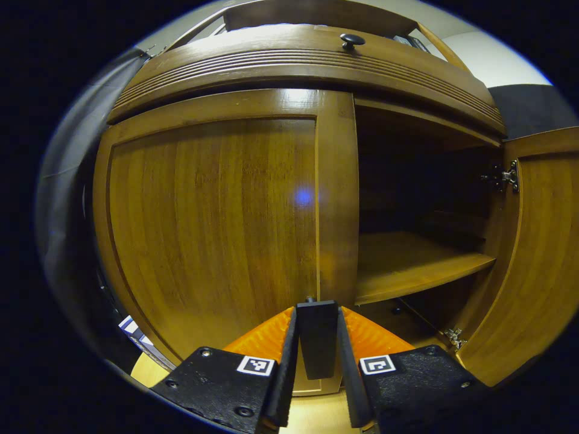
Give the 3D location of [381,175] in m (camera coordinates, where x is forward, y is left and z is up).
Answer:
(0.460, -0.241, 0.127)

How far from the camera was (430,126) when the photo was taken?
154mm

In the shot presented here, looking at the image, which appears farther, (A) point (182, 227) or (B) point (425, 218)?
(B) point (425, 218)

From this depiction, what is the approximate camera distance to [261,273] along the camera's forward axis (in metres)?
0.151

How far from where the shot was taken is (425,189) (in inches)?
14.12

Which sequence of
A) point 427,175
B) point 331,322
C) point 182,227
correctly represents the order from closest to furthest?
point 331,322 → point 182,227 → point 427,175

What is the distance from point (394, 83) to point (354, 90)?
0.044m

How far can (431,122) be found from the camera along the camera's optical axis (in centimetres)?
13.9

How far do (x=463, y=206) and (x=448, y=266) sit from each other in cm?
14.3

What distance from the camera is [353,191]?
0.467 ft

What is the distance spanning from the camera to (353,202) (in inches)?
5.67

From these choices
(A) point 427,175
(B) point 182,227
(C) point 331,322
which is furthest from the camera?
(A) point 427,175

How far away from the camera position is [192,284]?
5.82 inches

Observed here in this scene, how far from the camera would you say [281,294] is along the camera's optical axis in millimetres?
155

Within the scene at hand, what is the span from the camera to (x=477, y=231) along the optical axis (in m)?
0.205

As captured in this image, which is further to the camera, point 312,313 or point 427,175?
point 427,175

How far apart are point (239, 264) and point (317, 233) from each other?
2.70 inches

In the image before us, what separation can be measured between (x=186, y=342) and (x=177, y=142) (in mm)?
240

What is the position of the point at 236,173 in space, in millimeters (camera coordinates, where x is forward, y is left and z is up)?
(136, 40, 36)

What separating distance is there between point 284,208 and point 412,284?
17.0 cm

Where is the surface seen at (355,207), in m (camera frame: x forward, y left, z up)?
(0.145, -0.052, 0.009)

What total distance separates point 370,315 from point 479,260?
396 mm

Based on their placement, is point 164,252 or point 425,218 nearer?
point 164,252
